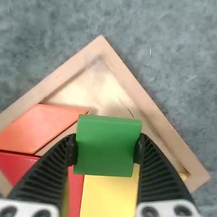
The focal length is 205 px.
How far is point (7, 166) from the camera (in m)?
0.156
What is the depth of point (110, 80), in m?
0.159
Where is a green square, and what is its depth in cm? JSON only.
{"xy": [108, 144], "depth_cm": 11.8}
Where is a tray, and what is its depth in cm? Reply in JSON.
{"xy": [146, 108], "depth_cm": 15.7}
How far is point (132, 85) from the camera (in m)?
0.156
